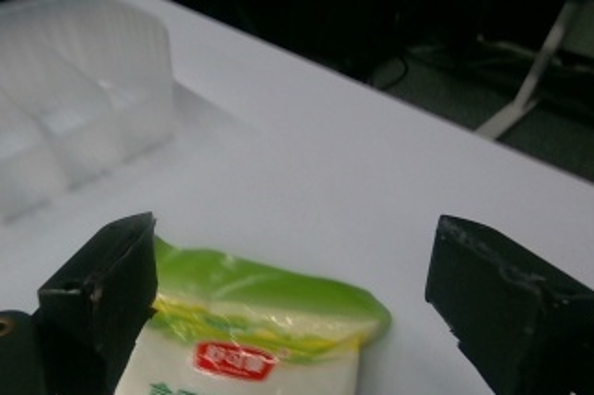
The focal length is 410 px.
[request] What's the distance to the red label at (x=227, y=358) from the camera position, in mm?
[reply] About 209 millimeters.
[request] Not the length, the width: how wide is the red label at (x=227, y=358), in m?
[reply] About 0.015 meters.
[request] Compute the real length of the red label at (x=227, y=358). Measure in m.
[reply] About 0.040 meters.
